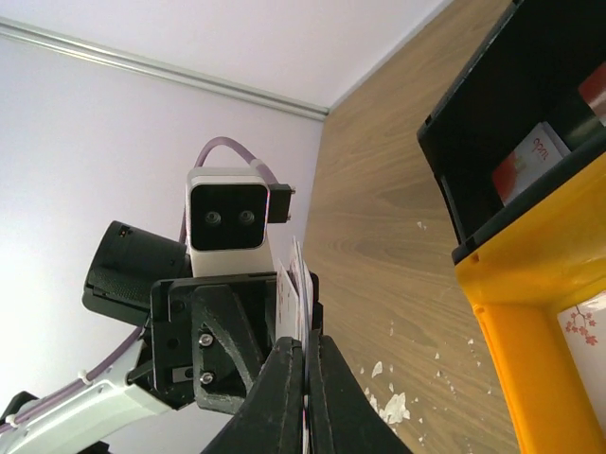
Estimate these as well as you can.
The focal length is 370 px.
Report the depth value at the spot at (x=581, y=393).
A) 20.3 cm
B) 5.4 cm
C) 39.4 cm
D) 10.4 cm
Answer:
A
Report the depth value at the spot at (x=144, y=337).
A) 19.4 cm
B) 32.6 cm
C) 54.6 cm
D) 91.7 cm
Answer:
B
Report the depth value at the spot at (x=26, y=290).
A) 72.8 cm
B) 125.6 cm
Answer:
A
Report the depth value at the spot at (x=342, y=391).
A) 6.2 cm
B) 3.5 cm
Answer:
A
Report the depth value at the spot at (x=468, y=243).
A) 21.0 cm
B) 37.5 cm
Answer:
A
